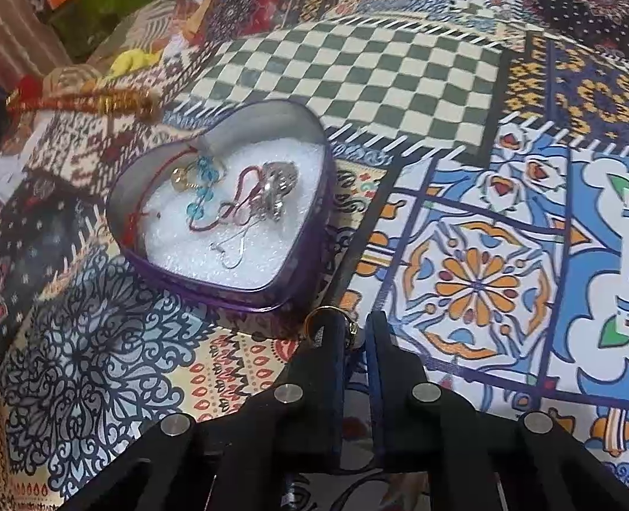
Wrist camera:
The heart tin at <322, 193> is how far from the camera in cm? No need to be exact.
12 centimeters
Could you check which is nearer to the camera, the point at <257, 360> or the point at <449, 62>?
the point at <257, 360>
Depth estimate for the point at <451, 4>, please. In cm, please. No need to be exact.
28 centimeters
